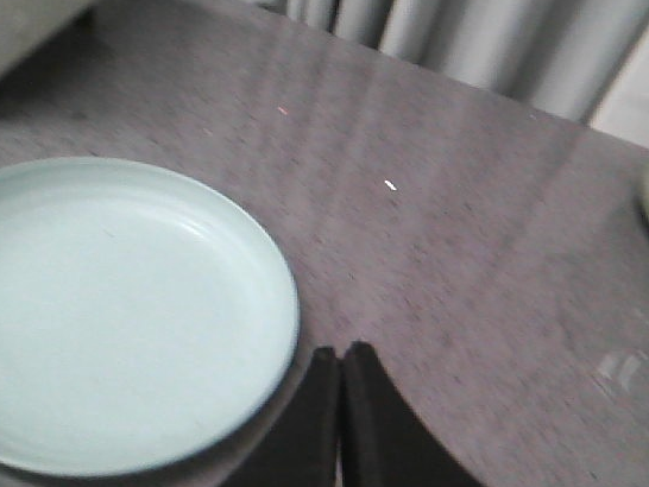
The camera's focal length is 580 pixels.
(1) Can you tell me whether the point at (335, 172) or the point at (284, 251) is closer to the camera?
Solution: point at (284, 251)
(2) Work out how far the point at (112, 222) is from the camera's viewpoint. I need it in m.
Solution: 0.367
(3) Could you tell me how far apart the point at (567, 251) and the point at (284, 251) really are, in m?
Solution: 0.258
